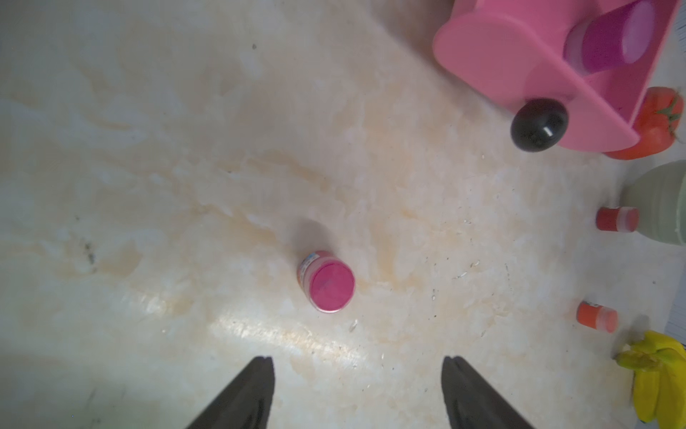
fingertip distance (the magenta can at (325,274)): 6.1 cm
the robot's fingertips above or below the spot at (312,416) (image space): above
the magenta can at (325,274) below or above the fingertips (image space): above
